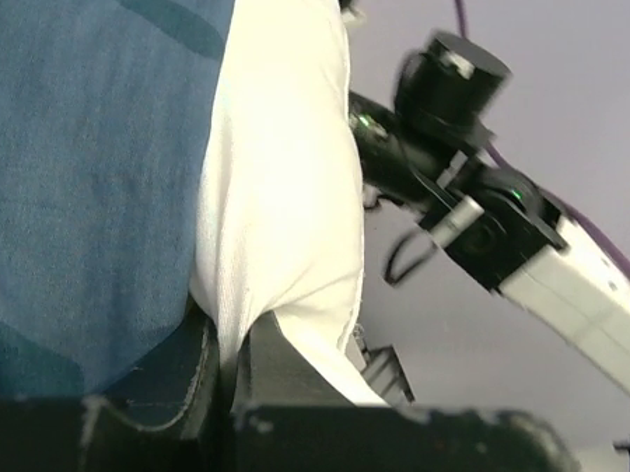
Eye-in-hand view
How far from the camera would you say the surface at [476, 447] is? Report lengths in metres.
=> 0.032 metres
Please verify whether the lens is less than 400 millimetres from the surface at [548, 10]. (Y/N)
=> N
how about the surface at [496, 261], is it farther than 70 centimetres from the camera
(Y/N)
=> N
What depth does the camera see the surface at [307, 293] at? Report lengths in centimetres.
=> 12.5 centimetres
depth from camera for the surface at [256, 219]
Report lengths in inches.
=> 4.6 inches
